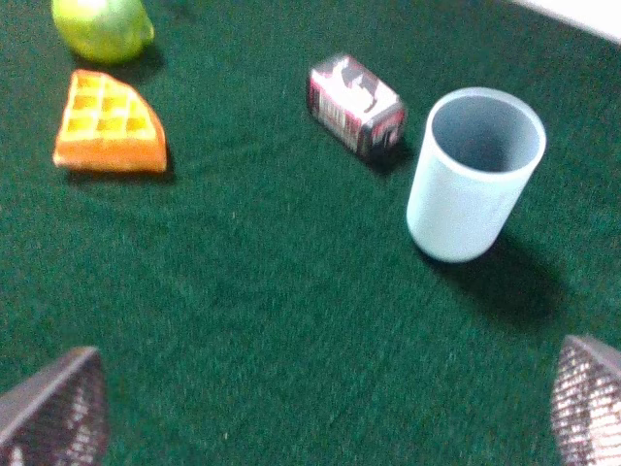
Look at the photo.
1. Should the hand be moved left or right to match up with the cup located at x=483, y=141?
right
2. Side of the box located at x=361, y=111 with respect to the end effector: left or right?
right
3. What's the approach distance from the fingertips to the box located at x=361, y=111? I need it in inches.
14.1 inches
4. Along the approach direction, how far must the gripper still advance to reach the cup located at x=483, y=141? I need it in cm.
29.8 centimeters
